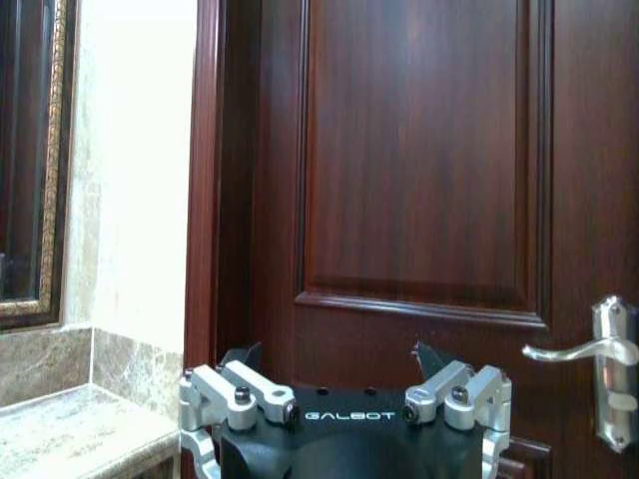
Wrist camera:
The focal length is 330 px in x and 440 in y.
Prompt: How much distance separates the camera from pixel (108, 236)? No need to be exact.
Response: Estimated at 0.87 meters.

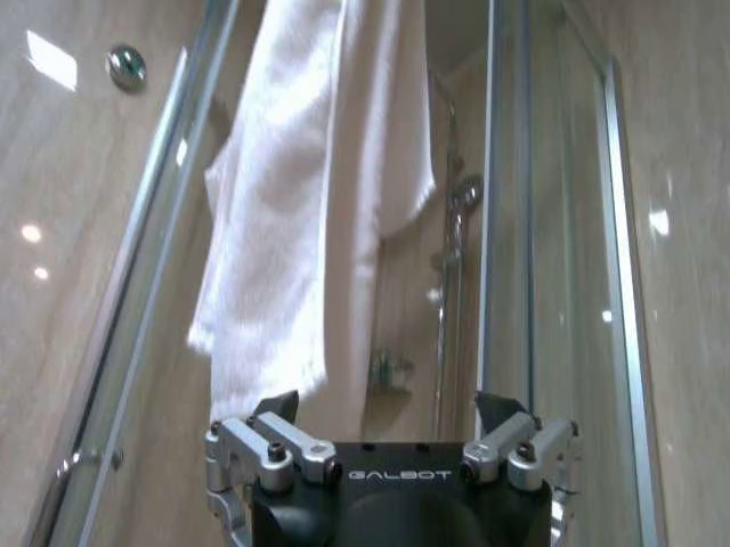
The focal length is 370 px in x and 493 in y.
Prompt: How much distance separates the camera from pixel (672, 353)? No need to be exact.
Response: Estimated at 0.71 meters.

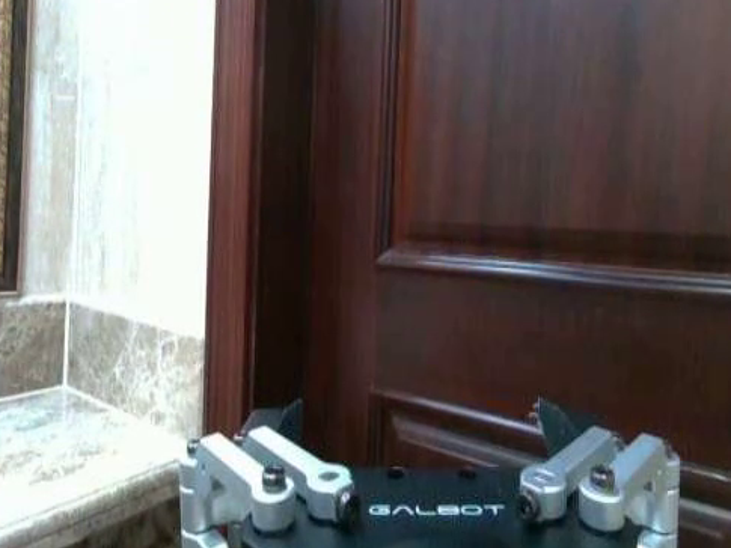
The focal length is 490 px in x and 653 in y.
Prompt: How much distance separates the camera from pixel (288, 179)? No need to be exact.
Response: Estimated at 0.68 meters.

